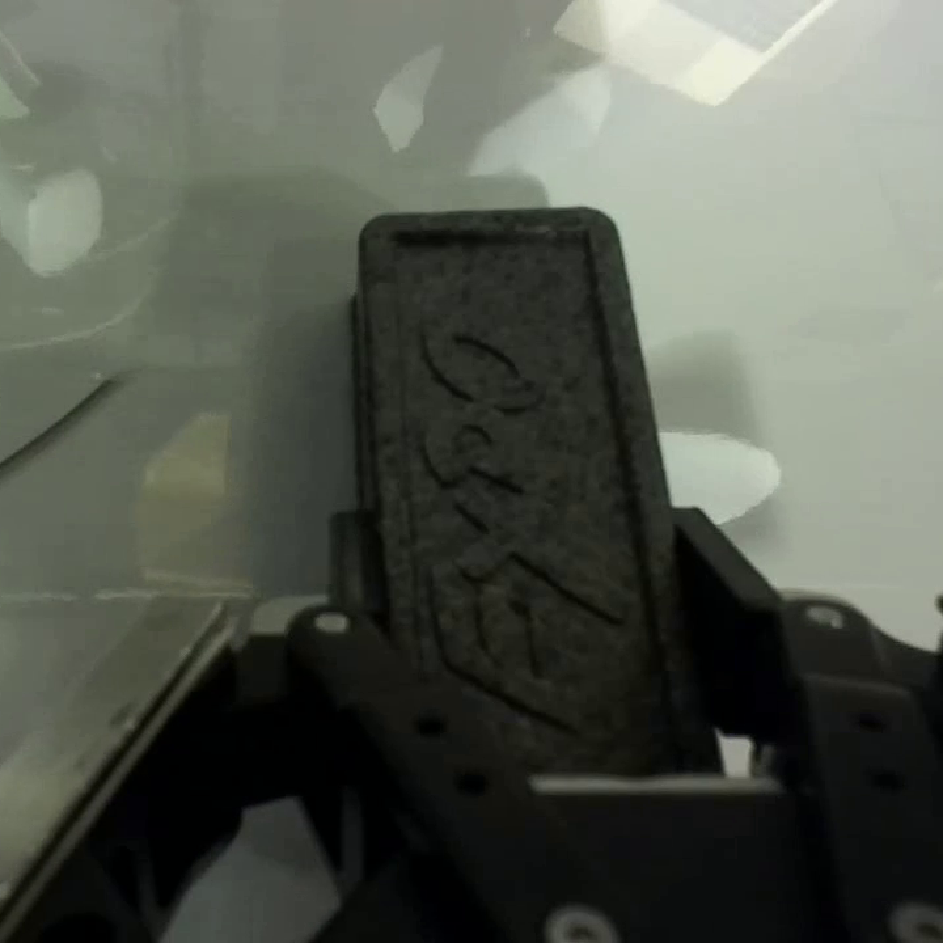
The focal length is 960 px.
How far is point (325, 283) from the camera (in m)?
0.190
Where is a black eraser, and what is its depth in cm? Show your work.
Pixel: (502, 392)
Edges: (375, 524), (662, 473)
Size in the image = sqrt((662 - 375)**2 + (524 - 473)**2) = 291 px
True size ~ 4.5 cm
Distance = focal length * true size / size in the image = 960 * 4.5 / 291 = 14.8 cm
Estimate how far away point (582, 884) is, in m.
0.072
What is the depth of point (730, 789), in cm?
9.6
